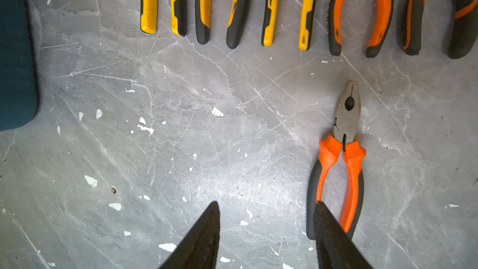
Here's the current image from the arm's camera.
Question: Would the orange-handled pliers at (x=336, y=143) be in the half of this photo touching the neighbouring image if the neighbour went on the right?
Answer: Yes.

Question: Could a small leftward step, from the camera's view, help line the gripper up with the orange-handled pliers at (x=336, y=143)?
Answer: No.

